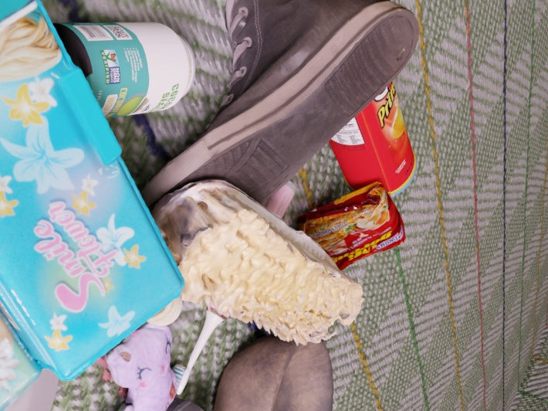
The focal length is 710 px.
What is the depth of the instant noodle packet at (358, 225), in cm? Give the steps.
Edges: (300, 229), (386, 190)
Real size across the view ≈ 10.3 cm
Size in pixels = sqrt((386 - 300)^2 + (229 - 190)^2) = 94 px
Depth = focal length * real size / size in pixels = 710 * 10.3 / 94 = 77.8 cm
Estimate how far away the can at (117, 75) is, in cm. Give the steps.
Edges: (69, 55), (194, 55)
Real size across the view ≈ 7.6 cm
Size in pixels = 194 - 69 = 125 px
Depth = focal length * real size / size in pixels = 710 * 7.6 / 125 = 43.2 cm
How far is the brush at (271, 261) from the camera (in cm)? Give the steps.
Edges: (159, 201), (346, 325)
Real size across the view ≈ 18.0 cm
Size in pixels = sqrt((346 - 159)^2 + (325 - 201)^2) = 224 px
Depth = focal length * real size / size in pixels = 710 * 18.0 / 224 = 57.1 cm
